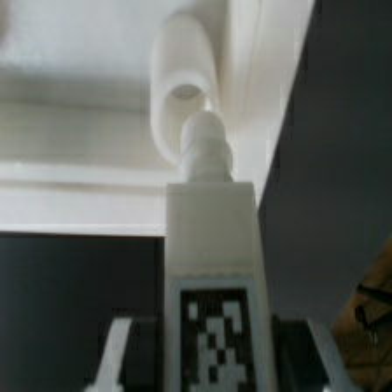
**So which is further, pixel <174, 167> or the oblong socket at <180, 74>?
(A) pixel <174, 167>
(B) the oblong socket at <180, 74>**
A

**Where along the depth axis is the tabletop at <67, 287>, counting from the camera?
(A) 22 centimeters
(B) 10 centimeters**
A

**How long would a straight line from the tabletop at <67, 287> to pixel <71, 184> be?
(A) 11 centimeters
(B) 3 centimeters
(C) 7 centimeters
(D) 4 centimeters**
A

**Distance between pixel <379, 96> and the oblong socket at <180, 74> please
(A) 8 centimeters
(B) 5 centimeters
(C) 21 centimeters
(D) 13 centimeters**
D

**Estimate how far from the lens pixel <133, 259> is.
(A) 22 centimeters
(B) 11 centimeters
(C) 5 centimeters
(D) 43 centimeters**
A

